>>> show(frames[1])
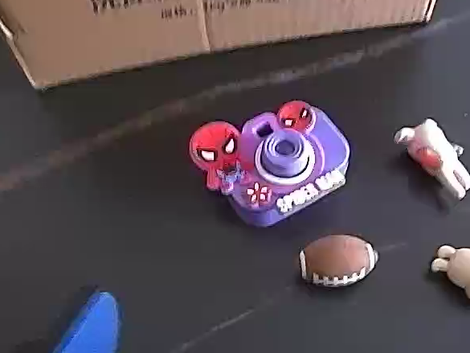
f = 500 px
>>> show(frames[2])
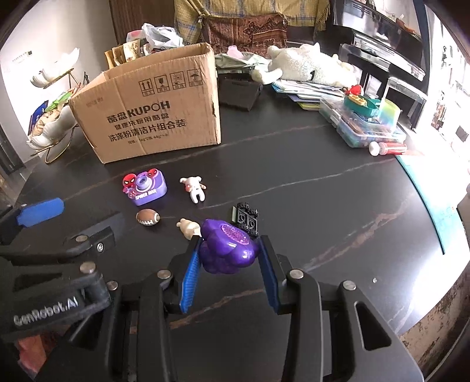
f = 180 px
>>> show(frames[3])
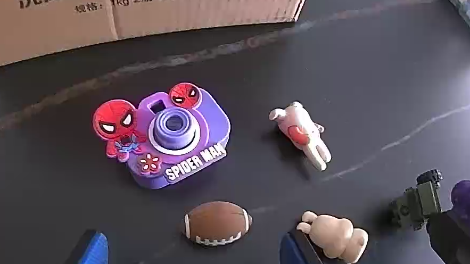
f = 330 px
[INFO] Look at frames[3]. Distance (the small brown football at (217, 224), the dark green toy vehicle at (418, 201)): 10.3 centimeters
